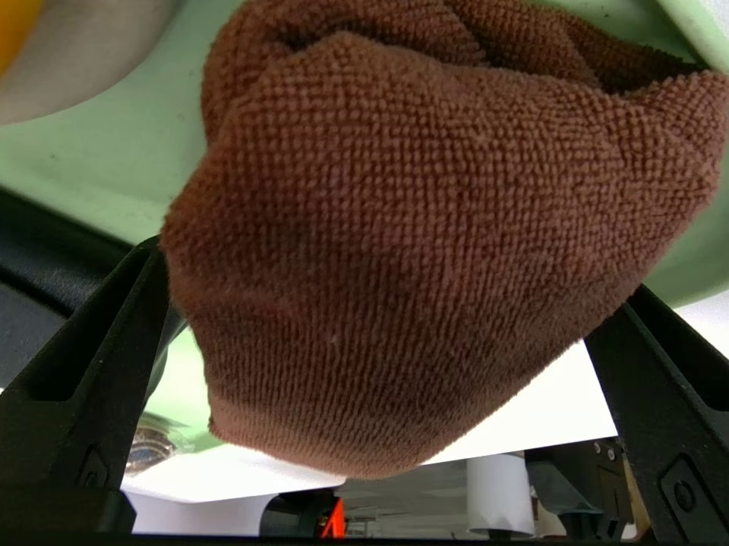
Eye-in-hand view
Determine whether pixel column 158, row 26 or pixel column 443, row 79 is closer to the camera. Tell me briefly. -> Pixel column 443, row 79 sits closer.
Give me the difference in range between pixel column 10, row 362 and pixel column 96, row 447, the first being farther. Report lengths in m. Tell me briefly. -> Around 0.075 m deeper.
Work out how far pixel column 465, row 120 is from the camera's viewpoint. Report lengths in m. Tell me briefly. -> It's roughly 0.061 m from the lens.
